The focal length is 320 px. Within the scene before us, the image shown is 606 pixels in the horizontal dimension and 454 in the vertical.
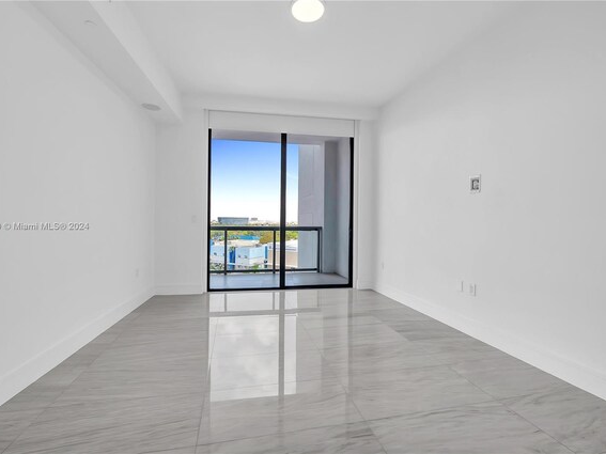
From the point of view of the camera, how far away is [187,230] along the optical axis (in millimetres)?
4467

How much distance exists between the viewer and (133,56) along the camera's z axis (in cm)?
254

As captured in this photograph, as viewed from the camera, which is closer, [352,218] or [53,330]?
[53,330]

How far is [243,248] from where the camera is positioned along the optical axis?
5.91 metres

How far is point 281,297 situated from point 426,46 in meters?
3.28

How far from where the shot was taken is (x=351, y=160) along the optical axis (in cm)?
512

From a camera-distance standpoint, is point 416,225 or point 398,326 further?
point 416,225

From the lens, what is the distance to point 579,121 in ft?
6.88

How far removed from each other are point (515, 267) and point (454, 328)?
0.93 m

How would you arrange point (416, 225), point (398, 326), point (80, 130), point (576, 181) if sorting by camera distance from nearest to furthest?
point (576, 181) → point (80, 130) → point (398, 326) → point (416, 225)

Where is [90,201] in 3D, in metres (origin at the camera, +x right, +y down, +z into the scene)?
(-1.79, -0.22, 2.68)

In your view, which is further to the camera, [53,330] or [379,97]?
[379,97]

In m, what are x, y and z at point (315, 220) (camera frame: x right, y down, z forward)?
(0.22, -0.11, 5.75)

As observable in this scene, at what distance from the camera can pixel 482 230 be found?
2.89 meters

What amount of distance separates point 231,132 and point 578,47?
394cm

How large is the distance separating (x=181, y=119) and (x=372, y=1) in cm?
280

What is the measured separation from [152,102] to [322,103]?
7.36 feet

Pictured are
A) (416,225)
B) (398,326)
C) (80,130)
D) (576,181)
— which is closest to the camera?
(576,181)

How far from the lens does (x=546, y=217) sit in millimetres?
2312

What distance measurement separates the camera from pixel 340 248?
5.58 m

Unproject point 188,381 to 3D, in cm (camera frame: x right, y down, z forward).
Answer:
(-72, 98, 202)

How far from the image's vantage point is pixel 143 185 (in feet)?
13.0

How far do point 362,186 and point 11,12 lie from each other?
417cm
